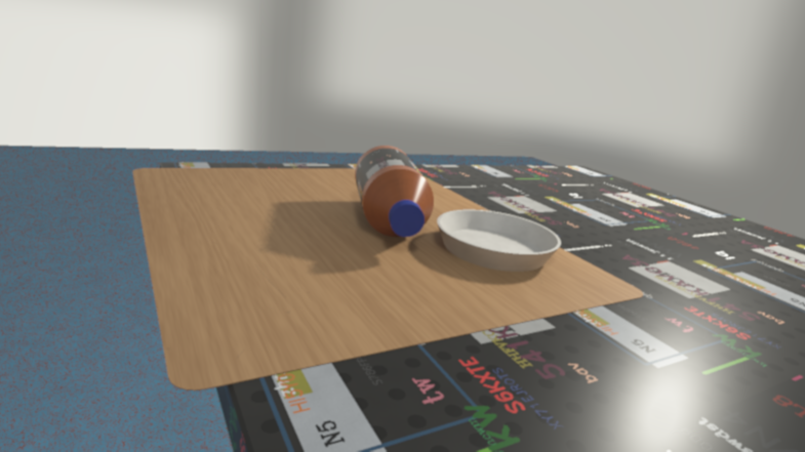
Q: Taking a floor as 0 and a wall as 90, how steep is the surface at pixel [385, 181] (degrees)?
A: 49°
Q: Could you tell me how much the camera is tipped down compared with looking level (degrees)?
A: 19°
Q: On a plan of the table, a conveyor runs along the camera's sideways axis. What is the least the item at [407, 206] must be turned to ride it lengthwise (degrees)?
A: 81°
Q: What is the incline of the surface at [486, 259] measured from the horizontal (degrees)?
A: 64°
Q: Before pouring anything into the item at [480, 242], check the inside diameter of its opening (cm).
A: 11 centimetres
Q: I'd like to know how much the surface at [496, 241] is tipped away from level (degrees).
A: 0°
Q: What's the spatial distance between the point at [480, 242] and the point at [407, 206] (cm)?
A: 10 centimetres
